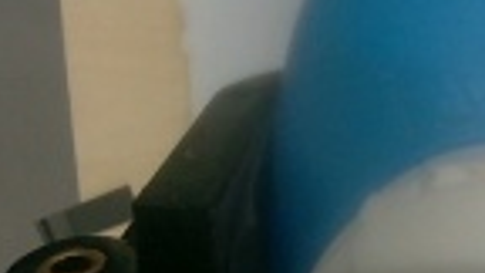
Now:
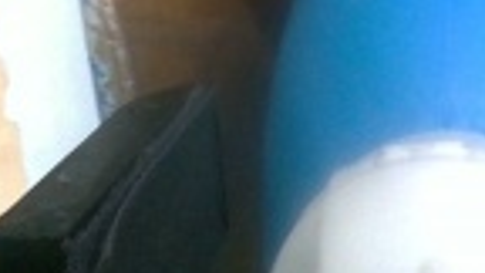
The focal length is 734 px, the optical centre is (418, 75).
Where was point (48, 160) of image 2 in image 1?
[208, 81]
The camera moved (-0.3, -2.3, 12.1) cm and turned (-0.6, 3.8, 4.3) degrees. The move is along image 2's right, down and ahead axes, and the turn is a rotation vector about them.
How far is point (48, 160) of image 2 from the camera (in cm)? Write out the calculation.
In image 1: (208, 81)
Lens distortion: small
With the camera's turn undone = (208, 81) rotated by (0.6, -3.8, -4.3) degrees = (155, 91)
Parallax in x = 155 - 48 = 107 px
Pixels from centre = 155 - 418 = -263 px
Depth = (focal length * move right - pixels from centre * move ahead) / parallax = (734 * (-0.3) - (-263) * 12.1) / 107 = (-220.2 - (-3182.3)) / 107 = 2962.1 / 107 = 27.7 cm
